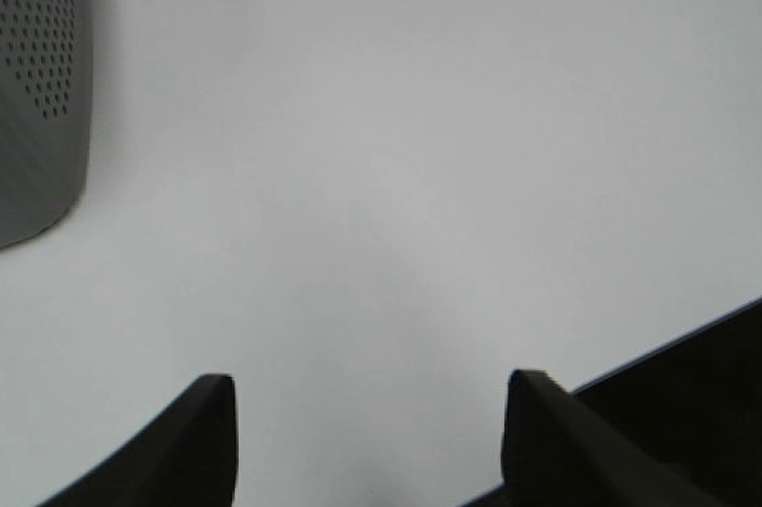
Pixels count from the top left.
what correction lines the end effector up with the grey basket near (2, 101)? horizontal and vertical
left: 17.5 centimeters, up: 2.2 centimeters
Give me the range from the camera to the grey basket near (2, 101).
~32.5 centimeters
